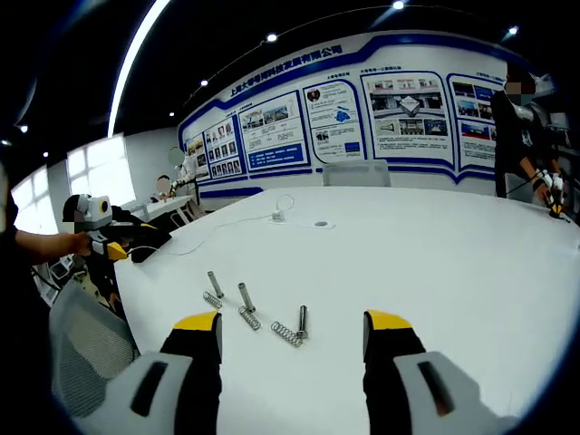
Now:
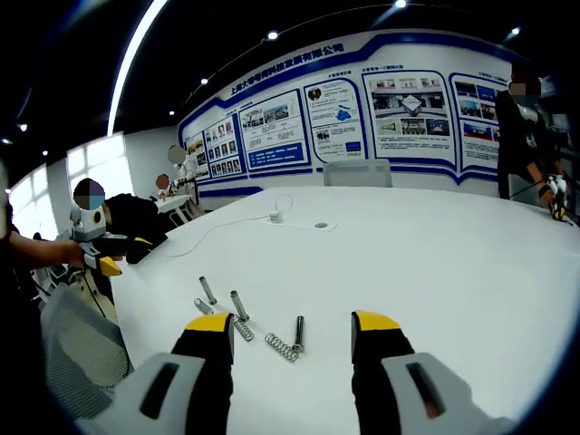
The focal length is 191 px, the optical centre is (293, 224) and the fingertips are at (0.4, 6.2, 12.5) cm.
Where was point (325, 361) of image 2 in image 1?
[329, 345]
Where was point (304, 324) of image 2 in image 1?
[307, 313]
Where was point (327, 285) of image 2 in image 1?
[328, 279]
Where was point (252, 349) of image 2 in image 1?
[258, 337]
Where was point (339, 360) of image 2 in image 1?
[341, 345]
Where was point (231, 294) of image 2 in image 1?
[239, 286]
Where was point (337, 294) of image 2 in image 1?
[338, 287]
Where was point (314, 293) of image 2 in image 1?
[315, 285]
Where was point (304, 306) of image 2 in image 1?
[307, 297]
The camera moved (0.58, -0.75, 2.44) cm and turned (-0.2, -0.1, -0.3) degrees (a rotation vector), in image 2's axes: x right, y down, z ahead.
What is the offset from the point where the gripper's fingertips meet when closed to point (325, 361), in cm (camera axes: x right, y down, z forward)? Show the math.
Same point in image 1: (329, 345)
Lens distortion: too large to triangulate
Depth ≈ 18.7 cm
Right of the camera ≈ 3.9 cm
Down from the camera ≈ 16.6 cm
Offset = (right, down, depth) - fingertips = (3.9, 16.6, 18.7) - (0.4, 6.2, 12.5) = (3.5, 10.4, 6.2) cm
If I closed now, would that point be between the fingertips? no
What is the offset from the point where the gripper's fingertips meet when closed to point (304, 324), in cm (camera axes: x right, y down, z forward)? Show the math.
Same point in image 1: (307, 313)
Lens distortion: too large to triangulate
Depth ≈ 25.2 cm
Right of the camera ≈ 1.7 cm
Down from the camera ≈ 14.6 cm
Offset = (right, down, depth) - fingertips = (1.7, 14.6, 25.2) - (0.4, 6.2, 12.5) = (1.3, 8.4, 12.7) cm
If I closed now, would that point be between the fingertips? no
